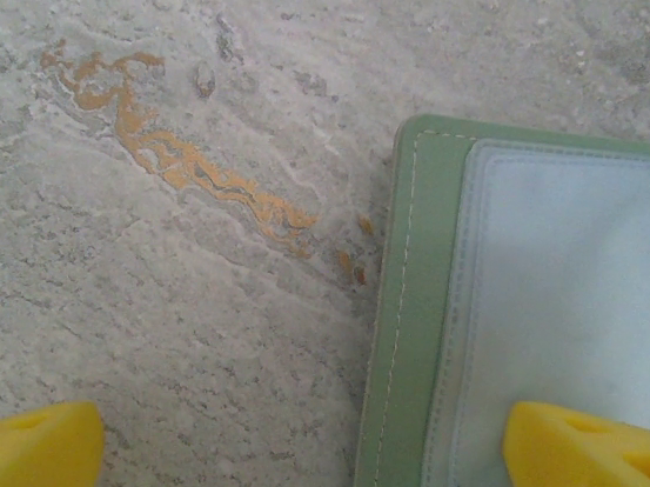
1. How much more must the gripper move forward for its fingers to be level with the sage-green card holder at (524, 278)?
8 millimeters
2. For alignment with the sage-green card holder at (524, 278), is a left correction of the hand required?
[A] Yes
[B] No
B
